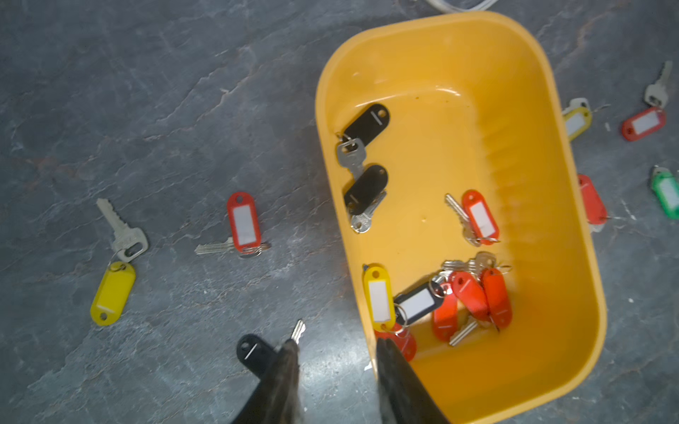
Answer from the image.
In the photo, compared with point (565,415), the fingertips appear higher.
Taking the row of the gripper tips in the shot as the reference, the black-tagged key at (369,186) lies above it.
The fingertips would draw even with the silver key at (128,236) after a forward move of 0.10 m.
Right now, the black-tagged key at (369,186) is 0.14 m from the gripper tips.
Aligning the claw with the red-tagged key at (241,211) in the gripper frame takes 0.08 m left and 0.00 m up.
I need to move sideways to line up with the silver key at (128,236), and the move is 0.17 m left.
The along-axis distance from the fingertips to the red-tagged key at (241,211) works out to 0.12 m.
